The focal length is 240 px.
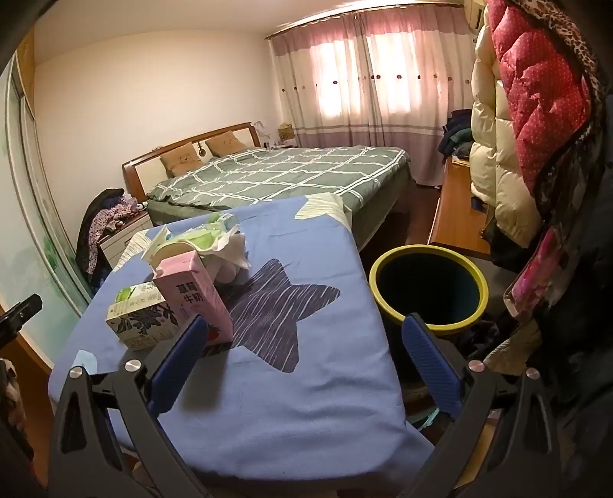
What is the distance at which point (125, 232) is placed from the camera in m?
1.69

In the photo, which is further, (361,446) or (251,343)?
(251,343)

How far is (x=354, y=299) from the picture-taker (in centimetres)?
31.6

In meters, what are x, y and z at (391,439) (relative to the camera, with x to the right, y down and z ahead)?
(0.080, 0.172, 0.152)

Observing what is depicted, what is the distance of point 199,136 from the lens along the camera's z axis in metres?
2.44

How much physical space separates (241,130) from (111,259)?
7.741ft

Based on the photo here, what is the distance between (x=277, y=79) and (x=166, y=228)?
3.81 m

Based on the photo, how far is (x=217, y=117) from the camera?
8.528ft

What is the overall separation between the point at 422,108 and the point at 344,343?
3.01 m

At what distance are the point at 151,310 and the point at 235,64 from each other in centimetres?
364.4

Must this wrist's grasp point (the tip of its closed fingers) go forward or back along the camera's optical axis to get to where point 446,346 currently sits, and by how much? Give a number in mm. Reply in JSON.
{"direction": "back", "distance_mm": 52}

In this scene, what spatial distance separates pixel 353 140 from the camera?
3.00 meters

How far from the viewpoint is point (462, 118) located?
1.82 m

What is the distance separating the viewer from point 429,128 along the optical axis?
226.8 centimetres

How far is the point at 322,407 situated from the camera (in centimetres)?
19.4

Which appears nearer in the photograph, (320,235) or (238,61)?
(320,235)

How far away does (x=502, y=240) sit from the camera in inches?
15.98

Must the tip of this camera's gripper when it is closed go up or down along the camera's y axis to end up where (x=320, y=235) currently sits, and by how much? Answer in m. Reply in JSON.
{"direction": "up", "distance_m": 0.068}

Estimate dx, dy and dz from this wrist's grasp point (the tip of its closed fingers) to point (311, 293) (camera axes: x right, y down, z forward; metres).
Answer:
(0.009, 0.025, 0.208)

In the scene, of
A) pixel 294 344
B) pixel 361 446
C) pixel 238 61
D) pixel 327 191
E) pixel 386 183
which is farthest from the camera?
pixel 238 61

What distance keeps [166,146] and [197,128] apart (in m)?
0.49

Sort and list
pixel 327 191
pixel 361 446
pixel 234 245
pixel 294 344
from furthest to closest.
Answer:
1. pixel 327 191
2. pixel 234 245
3. pixel 294 344
4. pixel 361 446

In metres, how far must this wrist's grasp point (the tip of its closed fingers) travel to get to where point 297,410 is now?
0.14

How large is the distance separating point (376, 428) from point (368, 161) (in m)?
1.80

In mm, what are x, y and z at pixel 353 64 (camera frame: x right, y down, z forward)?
(662, -2474, 2355)

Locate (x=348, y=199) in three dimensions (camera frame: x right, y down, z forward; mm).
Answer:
(215, -252, 1117)

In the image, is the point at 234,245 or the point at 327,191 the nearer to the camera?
the point at 234,245
